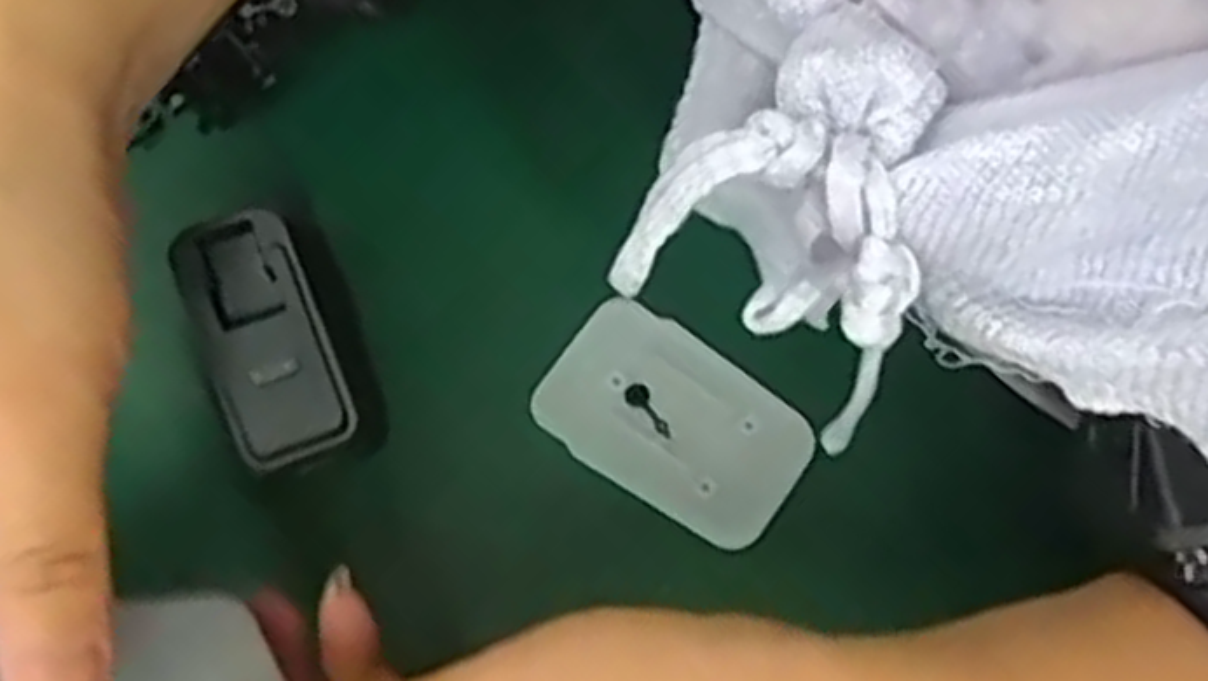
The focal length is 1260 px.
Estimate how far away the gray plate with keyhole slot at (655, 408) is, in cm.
33.8
